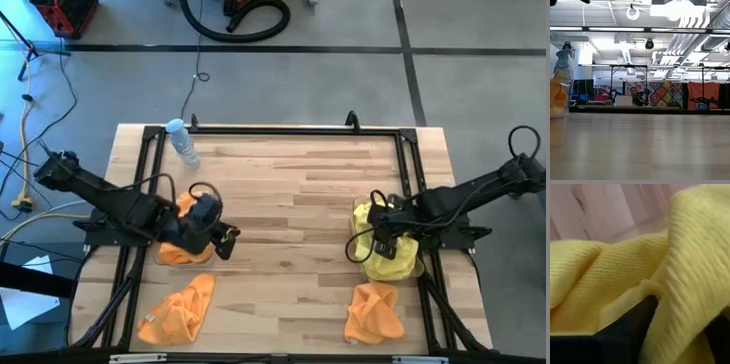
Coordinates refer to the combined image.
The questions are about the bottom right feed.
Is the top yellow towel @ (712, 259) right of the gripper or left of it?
right

